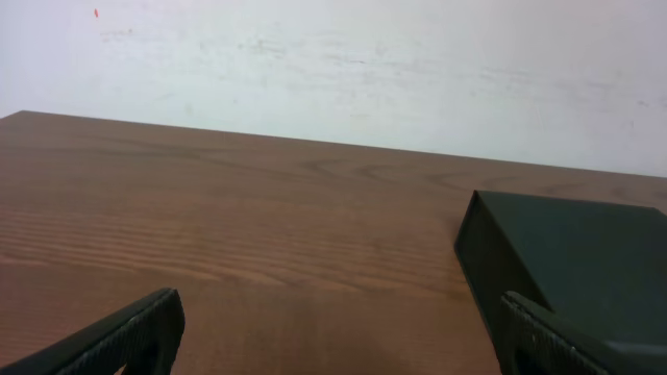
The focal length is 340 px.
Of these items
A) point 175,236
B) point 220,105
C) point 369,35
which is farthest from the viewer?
point 220,105

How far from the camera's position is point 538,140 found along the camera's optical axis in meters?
0.640

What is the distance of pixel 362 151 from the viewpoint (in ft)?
1.986

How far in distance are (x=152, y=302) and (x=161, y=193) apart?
39.3 cm

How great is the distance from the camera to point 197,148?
548mm

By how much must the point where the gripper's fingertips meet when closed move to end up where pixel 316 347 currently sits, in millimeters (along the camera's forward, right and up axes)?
(177, -15, -95)

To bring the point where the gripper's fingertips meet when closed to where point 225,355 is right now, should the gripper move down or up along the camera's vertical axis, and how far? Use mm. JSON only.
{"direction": "down", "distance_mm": 95}

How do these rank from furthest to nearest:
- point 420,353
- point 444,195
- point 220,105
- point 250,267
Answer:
1. point 220,105
2. point 444,195
3. point 250,267
4. point 420,353

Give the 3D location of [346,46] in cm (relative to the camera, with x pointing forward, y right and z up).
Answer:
(56.5, 1.7, 23.7)

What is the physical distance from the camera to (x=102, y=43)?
56.8 cm

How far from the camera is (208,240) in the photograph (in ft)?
1.200

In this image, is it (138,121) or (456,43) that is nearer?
(456,43)

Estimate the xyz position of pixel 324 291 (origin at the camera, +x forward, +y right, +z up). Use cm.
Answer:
(32.4, -1.1, -9.9)

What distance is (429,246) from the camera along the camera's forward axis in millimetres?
399

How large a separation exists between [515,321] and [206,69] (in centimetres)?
61.9

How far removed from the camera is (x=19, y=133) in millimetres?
527

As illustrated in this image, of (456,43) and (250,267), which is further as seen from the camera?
(456,43)

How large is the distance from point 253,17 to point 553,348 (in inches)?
23.54

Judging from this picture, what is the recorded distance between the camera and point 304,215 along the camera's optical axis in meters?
0.425

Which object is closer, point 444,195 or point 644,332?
point 644,332

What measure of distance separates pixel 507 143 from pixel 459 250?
0.353 metres

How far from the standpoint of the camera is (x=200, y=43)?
0.567 m

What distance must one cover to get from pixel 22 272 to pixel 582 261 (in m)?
0.483

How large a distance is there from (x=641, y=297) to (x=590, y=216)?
0.355 feet

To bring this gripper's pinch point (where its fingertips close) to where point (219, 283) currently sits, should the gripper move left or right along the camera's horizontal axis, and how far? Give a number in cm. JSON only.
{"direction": "left", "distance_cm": 10.9}

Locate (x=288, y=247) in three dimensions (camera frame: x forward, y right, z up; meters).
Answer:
(0.370, -0.053, -0.065)

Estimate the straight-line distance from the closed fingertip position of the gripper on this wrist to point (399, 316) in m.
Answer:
0.236
